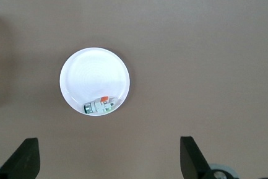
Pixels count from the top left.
**Question:** Determine the physical width of the pink plate seen at (90, 72). (Unit: centimeters) Digits only.
**Answer:** 18.6

